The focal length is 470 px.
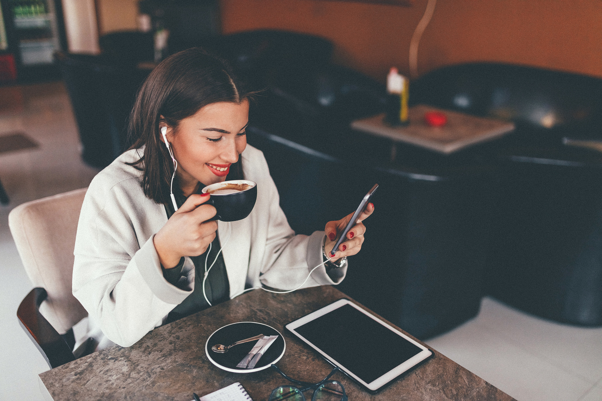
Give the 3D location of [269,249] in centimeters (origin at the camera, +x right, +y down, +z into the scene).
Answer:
(-9, 13, 129)

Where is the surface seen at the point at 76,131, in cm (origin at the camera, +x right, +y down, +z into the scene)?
(-251, -77, 521)

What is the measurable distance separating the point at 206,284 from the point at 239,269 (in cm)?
9

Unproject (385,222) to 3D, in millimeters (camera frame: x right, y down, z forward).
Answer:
(333, 87, 1830)

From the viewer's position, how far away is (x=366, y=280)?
2.01m

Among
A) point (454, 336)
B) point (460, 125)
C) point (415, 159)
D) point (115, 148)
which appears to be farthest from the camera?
point (115, 148)

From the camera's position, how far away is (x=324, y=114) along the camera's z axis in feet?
10.8

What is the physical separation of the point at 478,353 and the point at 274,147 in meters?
1.27

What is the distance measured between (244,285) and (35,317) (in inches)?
19.3

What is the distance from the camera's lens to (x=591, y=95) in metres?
2.84

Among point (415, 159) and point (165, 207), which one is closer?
point (165, 207)

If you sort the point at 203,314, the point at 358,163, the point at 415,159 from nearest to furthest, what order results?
1. the point at 203,314
2. the point at 358,163
3. the point at 415,159

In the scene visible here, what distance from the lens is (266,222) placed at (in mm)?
1275

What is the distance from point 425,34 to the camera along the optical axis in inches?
152

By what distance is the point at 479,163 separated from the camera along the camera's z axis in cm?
183

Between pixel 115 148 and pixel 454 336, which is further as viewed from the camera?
pixel 115 148

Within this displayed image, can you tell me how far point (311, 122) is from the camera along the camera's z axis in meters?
2.97

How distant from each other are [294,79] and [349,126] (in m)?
1.07

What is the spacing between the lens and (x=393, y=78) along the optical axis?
8.62 ft

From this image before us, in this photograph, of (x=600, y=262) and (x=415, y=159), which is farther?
(x=415, y=159)

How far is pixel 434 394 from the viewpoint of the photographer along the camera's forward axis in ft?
2.60

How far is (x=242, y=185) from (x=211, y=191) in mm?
72

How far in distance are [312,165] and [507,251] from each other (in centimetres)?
107
